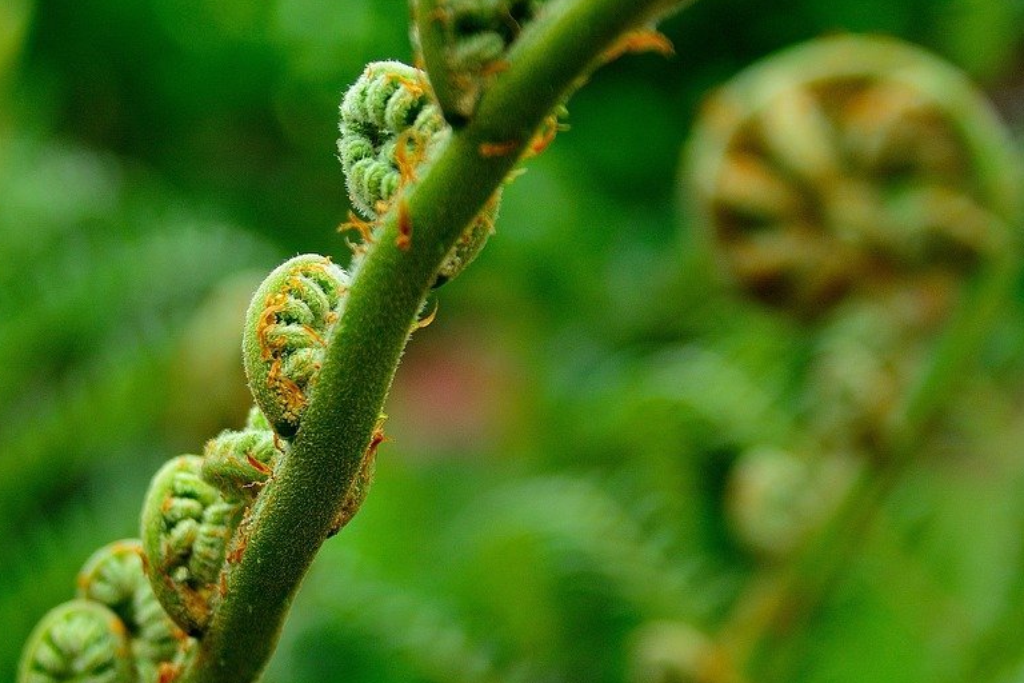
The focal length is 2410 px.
what depth is the spiral coil located at (851, 174) at
I'd estimate 14.7 inches.
Width across the spiral coil located at (851, 174), please.
I'd say 2.0 inches.
How distant is the spiral coil located at (851, 174) from the young fern shoot located at (899, 331)?
Close to 1.0 inches.
